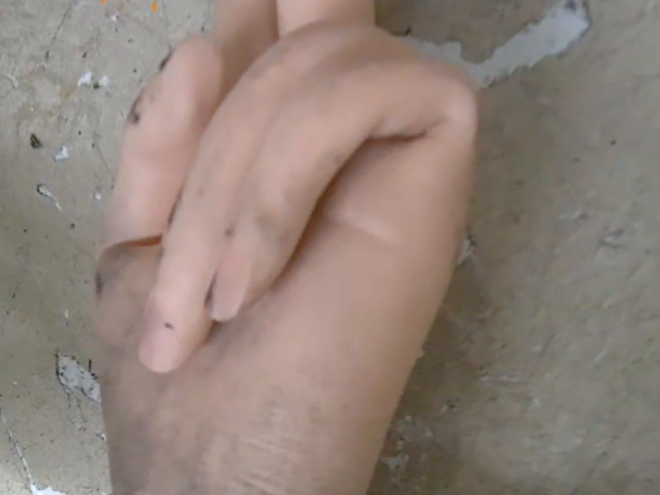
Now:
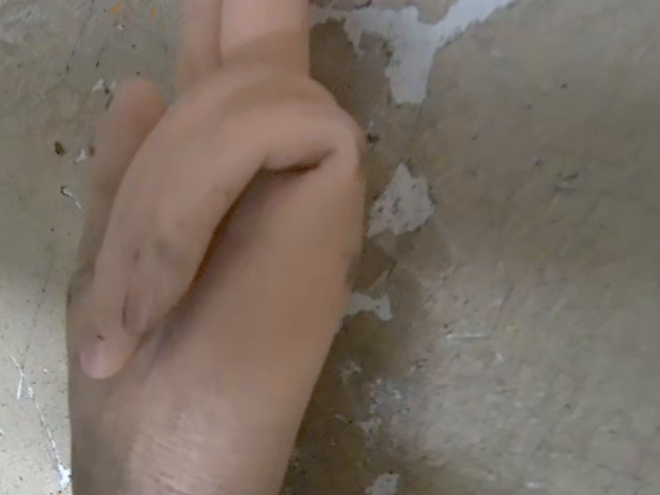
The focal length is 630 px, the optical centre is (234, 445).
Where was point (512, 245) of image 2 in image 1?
[553, 294]
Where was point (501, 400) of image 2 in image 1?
[536, 444]
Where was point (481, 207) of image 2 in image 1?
[523, 253]
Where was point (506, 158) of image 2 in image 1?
[551, 208]
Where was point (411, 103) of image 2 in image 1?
hidden
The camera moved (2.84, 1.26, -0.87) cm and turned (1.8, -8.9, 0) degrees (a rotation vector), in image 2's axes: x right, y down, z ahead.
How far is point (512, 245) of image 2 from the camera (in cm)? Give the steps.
In image 1: (553, 294)
Lens distortion: small, but non-square pixels can throw off triangulation
Depth ≈ 12.6 cm
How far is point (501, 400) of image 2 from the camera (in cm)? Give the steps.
In image 1: (536, 444)
Lens distortion: small
Without the rotation = (536, 444) rotated by (-1.8, 8.9, 0) degrees = (667, 465)
Disparity in x = 667 - 501 = 166 px
Pixels from centre = 667 - 234 = 433 px
Depth = (focal length × move right - pixels from centre × move ahead) / disparity = (630 × 2.84 - 433 × (-0.87)) / 166 = (1789.2 - (-376.71)) / 166 = 2165.91 / 166 = 13.0 cm
